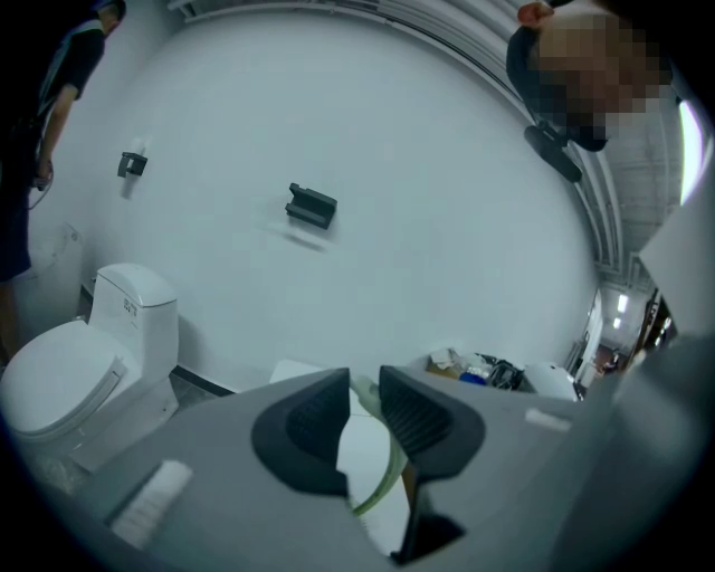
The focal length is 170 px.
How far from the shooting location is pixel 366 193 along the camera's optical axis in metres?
0.63

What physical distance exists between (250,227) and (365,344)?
0.71 m

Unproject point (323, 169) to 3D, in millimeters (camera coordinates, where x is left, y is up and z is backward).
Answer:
(156, 466, -582)

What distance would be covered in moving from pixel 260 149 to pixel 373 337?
966mm

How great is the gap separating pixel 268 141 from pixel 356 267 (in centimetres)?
66.4

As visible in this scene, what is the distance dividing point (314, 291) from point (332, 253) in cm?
17.1

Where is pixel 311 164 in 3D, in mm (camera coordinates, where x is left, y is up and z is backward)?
(205, 484, -570)

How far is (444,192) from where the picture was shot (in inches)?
26.54

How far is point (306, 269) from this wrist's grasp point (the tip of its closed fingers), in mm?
600

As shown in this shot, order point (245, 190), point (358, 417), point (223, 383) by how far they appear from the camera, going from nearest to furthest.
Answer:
point (358, 417) → point (245, 190) → point (223, 383)

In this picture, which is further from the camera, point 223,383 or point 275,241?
point 223,383

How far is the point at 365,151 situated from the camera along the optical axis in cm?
59.0

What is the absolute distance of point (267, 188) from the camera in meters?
0.56

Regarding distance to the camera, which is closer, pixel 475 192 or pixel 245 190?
pixel 245 190

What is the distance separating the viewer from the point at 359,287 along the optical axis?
697 millimetres

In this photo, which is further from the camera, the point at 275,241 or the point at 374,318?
the point at 374,318

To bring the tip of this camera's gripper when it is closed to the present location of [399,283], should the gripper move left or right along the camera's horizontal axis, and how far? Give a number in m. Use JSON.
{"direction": "right", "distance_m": 0.153}

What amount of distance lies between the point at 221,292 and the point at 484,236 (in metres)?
1.29

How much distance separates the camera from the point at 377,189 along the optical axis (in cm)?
63.1

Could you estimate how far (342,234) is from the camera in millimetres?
647

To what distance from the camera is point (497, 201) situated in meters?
0.73

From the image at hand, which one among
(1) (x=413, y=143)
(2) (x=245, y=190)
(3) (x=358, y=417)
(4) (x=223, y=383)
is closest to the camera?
(3) (x=358, y=417)

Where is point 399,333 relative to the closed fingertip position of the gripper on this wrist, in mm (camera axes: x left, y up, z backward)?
(-167, -174, -660)

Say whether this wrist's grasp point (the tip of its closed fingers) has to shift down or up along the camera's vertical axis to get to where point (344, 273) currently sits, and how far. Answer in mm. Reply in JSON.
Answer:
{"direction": "up", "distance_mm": 105}

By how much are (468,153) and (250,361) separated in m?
1.52

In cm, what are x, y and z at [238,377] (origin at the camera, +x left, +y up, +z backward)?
(64.0, -47.3, -68.8)

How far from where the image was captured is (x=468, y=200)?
0.70 metres
